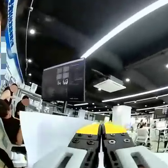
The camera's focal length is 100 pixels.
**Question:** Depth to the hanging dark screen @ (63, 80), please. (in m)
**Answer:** 0.87

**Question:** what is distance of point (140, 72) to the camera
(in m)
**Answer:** 2.82

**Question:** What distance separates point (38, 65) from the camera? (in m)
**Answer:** 3.75

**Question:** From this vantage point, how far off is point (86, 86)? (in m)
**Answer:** 4.57

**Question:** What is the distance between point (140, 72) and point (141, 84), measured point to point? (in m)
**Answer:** 0.87

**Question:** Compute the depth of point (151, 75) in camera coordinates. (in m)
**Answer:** 2.77

